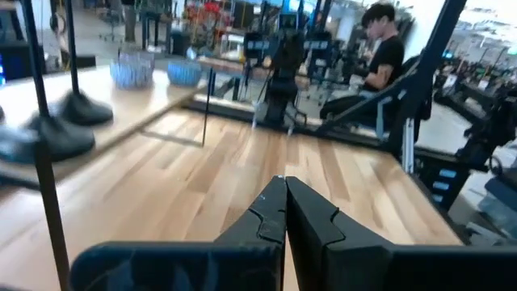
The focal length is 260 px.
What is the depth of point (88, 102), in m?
0.28
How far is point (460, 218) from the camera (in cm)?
228.2
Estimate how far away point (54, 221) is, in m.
0.20
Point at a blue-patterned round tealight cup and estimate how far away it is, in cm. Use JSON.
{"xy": [183, 69], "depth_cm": 46.6}
